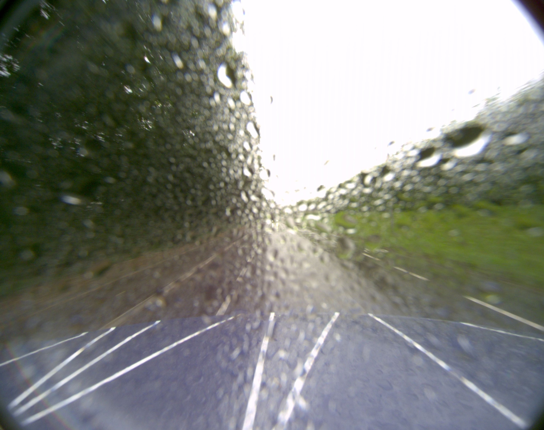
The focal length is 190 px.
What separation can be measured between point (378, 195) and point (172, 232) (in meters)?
14.1

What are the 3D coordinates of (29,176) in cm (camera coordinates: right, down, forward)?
(-471, -78, 369)

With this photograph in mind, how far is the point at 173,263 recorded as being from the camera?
6.87 meters

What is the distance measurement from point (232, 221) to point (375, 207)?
14.7 meters

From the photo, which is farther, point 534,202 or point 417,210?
point 417,210

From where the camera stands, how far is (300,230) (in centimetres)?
1991

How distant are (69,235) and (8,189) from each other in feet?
5.05

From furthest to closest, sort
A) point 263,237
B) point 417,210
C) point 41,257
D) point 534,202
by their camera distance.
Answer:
point 263,237
point 417,210
point 534,202
point 41,257

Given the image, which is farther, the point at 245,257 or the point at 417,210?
the point at 417,210

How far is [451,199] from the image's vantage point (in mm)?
8704

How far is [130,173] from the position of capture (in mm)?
5724

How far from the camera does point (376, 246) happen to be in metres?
8.88

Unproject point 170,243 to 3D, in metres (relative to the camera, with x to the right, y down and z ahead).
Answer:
(-5.25, 1.34, 9.76)

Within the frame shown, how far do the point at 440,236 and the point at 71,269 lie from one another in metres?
11.6

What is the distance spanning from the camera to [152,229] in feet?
26.4

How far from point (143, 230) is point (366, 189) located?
15984mm

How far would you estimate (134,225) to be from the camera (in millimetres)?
6646

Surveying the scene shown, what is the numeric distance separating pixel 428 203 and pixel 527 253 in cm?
621

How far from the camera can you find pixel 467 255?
5431 mm

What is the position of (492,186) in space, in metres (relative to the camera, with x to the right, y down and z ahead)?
(8.09, -1.11, 7.02)

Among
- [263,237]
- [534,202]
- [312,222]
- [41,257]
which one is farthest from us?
[312,222]

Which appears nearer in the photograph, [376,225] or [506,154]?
[506,154]

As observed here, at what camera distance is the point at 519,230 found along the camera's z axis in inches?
206
